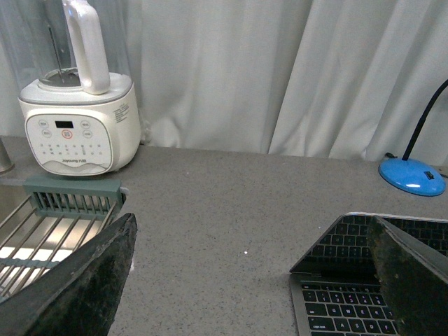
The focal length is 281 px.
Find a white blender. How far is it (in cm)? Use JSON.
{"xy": [79, 112], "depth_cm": 49.2}
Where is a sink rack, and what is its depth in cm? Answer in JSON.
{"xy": [56, 224], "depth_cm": 56.8}
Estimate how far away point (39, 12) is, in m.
0.492
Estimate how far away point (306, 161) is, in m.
0.695
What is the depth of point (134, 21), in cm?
58.8
